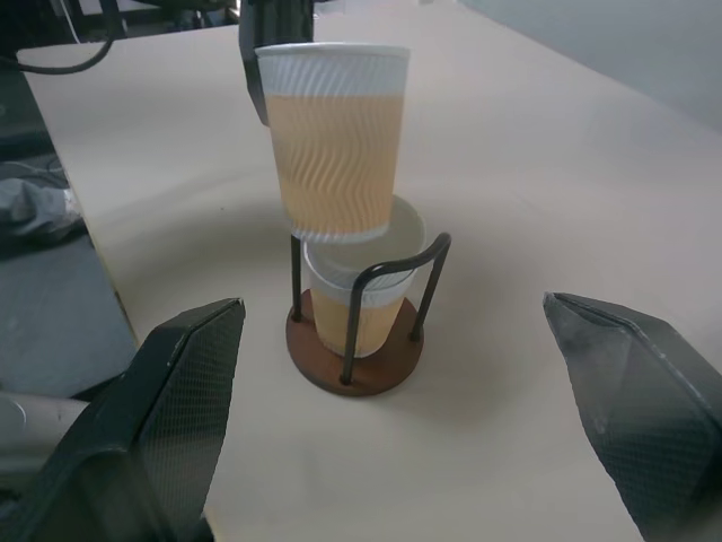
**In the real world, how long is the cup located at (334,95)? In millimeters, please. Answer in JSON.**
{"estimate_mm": 87}

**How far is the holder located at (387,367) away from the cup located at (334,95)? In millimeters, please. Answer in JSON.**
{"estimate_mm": 193}

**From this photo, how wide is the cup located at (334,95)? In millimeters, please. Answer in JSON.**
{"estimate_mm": 58}

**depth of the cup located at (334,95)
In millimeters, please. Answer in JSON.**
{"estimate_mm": 179}

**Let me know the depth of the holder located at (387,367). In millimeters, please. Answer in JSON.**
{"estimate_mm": 310}

